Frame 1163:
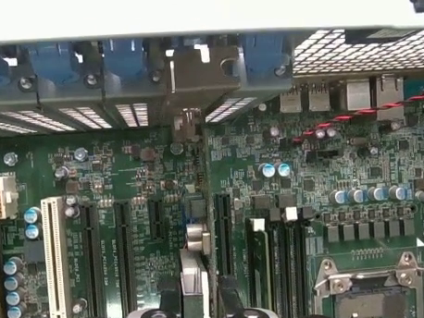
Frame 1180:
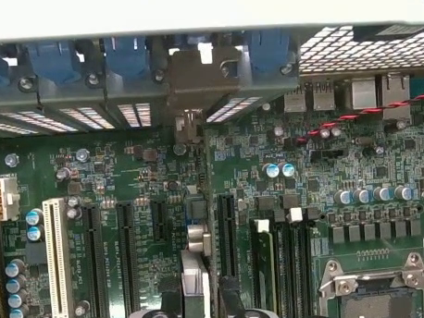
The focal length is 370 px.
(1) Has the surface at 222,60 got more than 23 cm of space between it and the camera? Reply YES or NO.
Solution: NO
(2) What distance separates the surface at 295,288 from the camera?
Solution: 23.0 cm
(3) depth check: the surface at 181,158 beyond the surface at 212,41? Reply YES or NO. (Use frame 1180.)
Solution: YES
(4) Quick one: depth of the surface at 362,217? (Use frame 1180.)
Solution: 23.8 cm
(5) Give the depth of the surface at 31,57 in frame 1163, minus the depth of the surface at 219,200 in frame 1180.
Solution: -12.4 cm
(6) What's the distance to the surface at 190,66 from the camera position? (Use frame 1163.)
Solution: 11.7 cm
